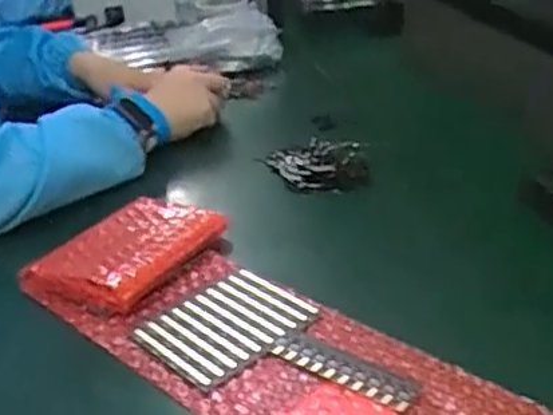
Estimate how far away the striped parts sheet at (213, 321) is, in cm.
52.1
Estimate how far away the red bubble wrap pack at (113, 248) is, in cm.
60.8
